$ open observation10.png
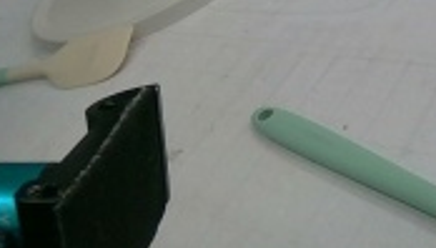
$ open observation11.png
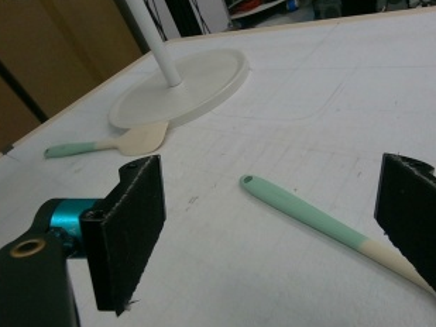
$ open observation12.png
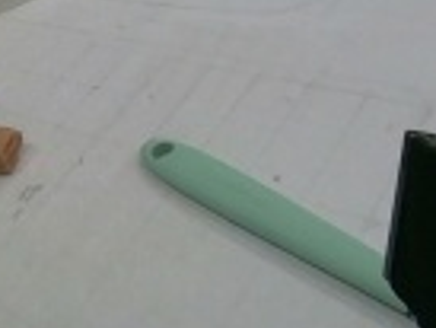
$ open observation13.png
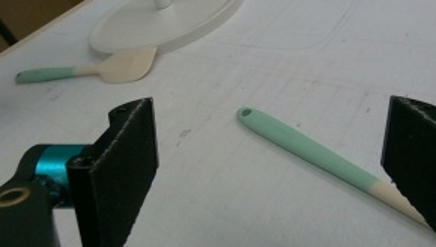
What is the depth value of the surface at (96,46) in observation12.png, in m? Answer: 0.290 m
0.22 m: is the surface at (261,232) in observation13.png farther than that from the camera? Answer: nope
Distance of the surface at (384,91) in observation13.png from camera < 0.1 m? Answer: nope
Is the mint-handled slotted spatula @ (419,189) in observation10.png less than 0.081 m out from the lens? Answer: nope
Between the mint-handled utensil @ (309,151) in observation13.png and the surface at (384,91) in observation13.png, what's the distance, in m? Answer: 0.070 m
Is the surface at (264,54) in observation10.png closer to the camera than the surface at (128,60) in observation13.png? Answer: yep
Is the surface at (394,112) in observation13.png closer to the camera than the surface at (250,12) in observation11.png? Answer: yep
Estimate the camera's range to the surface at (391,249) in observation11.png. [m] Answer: 0.153 m
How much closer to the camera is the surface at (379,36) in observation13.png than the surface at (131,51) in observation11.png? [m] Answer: 1.835 m
